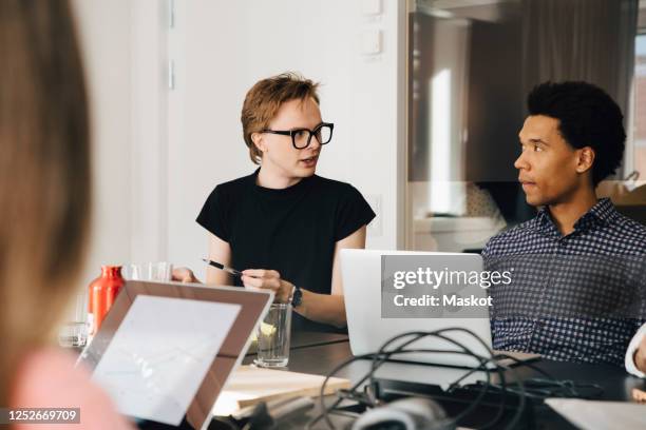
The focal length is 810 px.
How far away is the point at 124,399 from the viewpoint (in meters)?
1.10

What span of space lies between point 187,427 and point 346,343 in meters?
0.95

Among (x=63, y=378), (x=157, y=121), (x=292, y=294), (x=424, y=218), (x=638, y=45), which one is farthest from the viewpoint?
(x=157, y=121)

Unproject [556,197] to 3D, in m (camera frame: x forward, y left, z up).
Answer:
(2.41, -0.69, 0.05)

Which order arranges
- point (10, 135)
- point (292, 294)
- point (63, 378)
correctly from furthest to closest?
point (292, 294)
point (63, 378)
point (10, 135)

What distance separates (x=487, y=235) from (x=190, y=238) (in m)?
1.57

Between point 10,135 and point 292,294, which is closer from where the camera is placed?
point 10,135

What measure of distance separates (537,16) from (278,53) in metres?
1.20

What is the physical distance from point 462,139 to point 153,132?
163 centimetres

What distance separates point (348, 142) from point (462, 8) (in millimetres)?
717

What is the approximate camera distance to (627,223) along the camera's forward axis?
88.8 inches

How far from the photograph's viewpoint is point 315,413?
3.89 feet

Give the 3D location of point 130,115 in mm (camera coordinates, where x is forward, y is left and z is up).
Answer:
(4121, 974, 504)

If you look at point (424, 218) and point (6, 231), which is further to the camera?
point (424, 218)

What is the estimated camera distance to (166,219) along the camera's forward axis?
4117 mm

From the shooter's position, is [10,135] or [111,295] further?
[111,295]

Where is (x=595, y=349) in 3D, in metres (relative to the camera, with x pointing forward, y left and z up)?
(2.19, -0.73, -0.36)

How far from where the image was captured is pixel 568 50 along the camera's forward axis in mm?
3008

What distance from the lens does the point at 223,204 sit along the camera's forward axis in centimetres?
273

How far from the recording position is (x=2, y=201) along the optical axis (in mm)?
431

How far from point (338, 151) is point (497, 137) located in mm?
699

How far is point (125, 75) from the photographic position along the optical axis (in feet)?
13.4

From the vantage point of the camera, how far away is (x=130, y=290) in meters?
1.25
